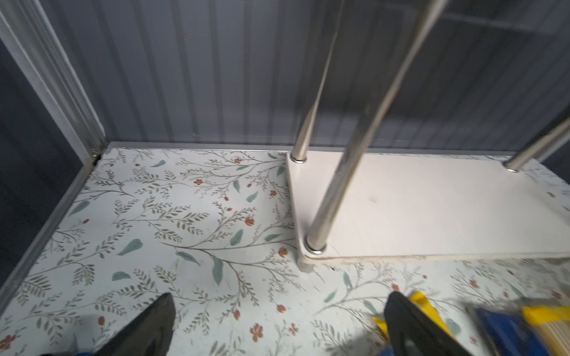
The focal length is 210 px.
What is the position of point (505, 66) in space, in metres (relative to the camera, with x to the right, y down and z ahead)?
(0.485, -0.230, 0.486)

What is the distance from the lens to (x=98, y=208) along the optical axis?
1.106 feet

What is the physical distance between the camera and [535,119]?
0.60m

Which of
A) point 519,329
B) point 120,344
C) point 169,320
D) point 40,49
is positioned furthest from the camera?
point 40,49

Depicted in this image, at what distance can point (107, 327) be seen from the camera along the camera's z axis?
240mm

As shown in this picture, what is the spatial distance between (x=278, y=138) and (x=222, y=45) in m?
0.22

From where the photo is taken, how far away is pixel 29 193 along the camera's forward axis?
1.041 feet

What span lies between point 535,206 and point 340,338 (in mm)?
417

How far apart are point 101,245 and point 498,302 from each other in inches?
23.38

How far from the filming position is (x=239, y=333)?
0.26 m

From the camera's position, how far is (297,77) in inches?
17.38

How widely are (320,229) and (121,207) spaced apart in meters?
0.32

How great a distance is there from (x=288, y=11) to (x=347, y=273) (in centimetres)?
40.7

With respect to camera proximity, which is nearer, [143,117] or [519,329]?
[519,329]

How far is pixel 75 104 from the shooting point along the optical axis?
0.39 meters

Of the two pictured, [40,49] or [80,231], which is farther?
[40,49]

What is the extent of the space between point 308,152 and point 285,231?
142mm

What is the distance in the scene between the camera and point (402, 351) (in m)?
0.08

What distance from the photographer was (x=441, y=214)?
344 mm

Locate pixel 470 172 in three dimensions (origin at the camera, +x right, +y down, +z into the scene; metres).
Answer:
(0.368, -0.011, 0.434)

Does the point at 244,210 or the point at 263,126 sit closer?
the point at 244,210

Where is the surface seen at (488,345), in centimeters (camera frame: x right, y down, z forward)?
(27.1, 20.9, 28.8)

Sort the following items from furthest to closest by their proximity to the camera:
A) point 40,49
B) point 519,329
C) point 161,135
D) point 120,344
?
point 161,135 > point 40,49 > point 519,329 > point 120,344
